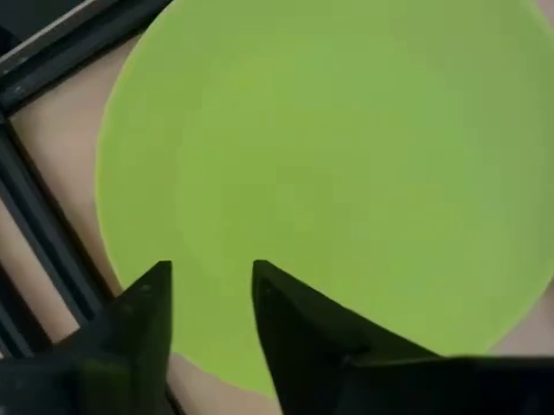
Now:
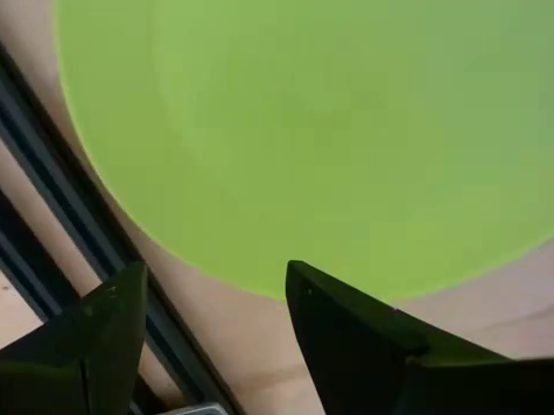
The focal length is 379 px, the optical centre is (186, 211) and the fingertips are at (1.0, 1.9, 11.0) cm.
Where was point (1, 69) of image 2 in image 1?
[42, 197]
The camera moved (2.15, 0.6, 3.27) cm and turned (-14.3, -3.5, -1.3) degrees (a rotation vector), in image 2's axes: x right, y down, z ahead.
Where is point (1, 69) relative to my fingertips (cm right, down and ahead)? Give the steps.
Match in image 1: (42, 197)
Lens distortion: small
Without the rotation = (42, 197) rotated by (14.3, 3.5, 1.3) degrees = (64, 98)
Disparity in x = 64 − 1 = 63 px
Pixels from centre = 64 − 186 = -122 px
Depth = (focal length × move right − pixels from centre × move ahead) ÷ disparity = (379 × 2.15 − (-122) × 3.27) ÷ 63 = (814.85 − (-398.94)) ÷ 63 = 1213.79 ÷ 63 = 19.3 cm
Right of the camera = (x − centre x) × depth ÷ focal length = (1 − 186) × 19.3 ÷ 379 = -9.4 cm
Down from the camera = (y − centre y) × depth ÷ focal length = (69 − 211) × 19.3 ÷ 379 = -7.2 cm
Offset = (right, down, depth) − fingertips = (-9.4, -7.2, 19.3) − (1.0, 1.9, 11.0) = (-10.4, -9.1, 8.3) cm
Would closing now pinch that exact spot? no
